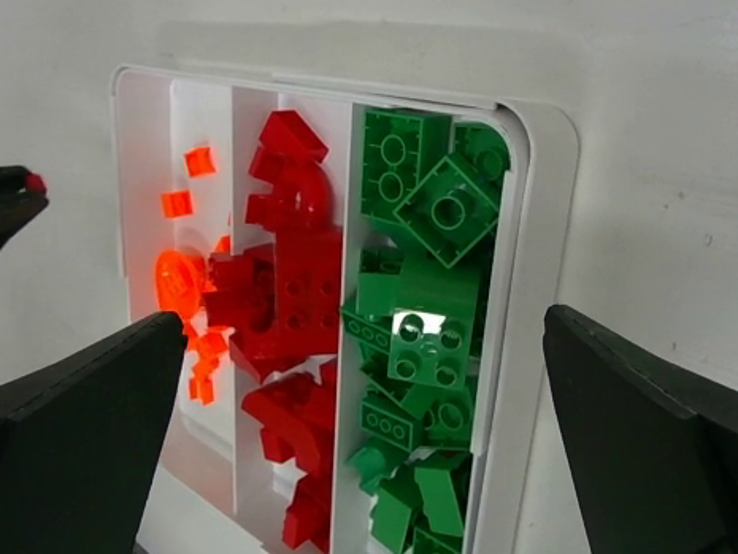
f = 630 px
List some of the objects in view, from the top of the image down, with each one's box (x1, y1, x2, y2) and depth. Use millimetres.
green toy brick: [360, 108, 451, 224], 269 mm
red toy brick: [259, 110, 329, 164], 318 mm
green toy brick: [454, 124, 511, 194], 255 mm
small orange block: [184, 146, 216, 178], 380 mm
red toy brick: [248, 146, 286, 184], 328 mm
green toy brick: [394, 152, 500, 268], 245 mm
red toy brick: [244, 162, 335, 233], 326 mm
small orange block: [162, 190, 194, 219], 399 mm
red toy brick: [275, 227, 343, 356], 297 mm
red toy brick: [208, 252, 256, 290], 333 mm
green toy brick: [389, 256, 481, 390], 244 mm
green toy brick: [356, 273, 398, 321], 265 mm
green toy brick: [341, 298, 390, 352], 283 mm
green toy brick: [424, 378, 476, 449], 289 mm
green toy brick: [360, 392, 424, 452], 303 mm
red toy brick: [260, 427, 295, 464], 369 mm
green toy brick: [346, 437, 409, 495], 303 mm
green toy brick: [414, 452, 470, 538], 276 mm

